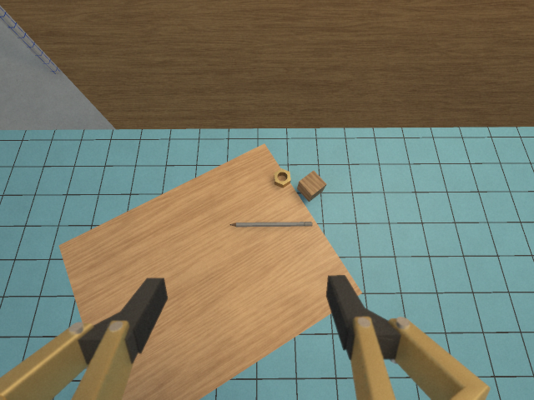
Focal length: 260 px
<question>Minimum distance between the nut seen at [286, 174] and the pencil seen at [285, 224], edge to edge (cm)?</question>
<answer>5.8 cm.</answer>
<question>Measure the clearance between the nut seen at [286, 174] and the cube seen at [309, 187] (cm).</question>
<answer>1.4 cm.</answer>
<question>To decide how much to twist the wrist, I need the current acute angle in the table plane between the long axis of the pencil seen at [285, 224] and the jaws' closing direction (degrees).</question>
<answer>0 deg.</answer>
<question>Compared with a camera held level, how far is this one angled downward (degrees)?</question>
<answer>71 deg.</answer>
